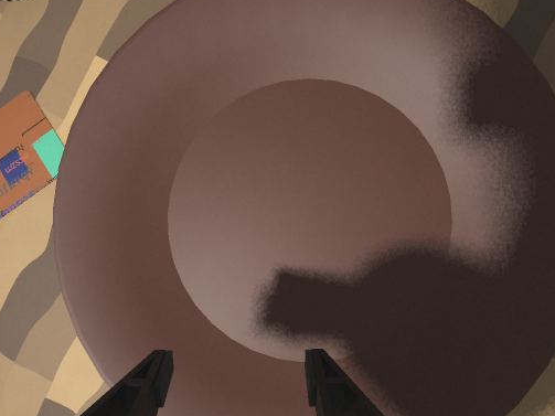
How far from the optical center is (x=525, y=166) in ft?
0.792

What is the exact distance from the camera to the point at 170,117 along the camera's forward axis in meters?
0.268

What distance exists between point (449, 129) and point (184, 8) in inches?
5.83

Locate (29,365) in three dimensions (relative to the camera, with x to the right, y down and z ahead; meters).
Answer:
(-0.140, 0.089, 0.277)

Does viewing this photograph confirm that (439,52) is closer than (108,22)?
Yes

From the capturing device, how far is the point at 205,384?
25.4 cm

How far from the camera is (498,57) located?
24.1cm

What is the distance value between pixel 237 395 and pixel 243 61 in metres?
0.174

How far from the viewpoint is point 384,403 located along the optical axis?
24.5 cm

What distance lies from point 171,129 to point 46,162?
7.7 centimetres

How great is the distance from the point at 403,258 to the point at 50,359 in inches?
7.91

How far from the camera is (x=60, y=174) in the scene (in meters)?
0.256

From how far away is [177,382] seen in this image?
9.93 inches

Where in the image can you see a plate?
(321, 211)

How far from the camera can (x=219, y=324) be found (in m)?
0.264

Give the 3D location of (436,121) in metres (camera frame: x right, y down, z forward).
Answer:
(0.081, -0.044, 0.257)
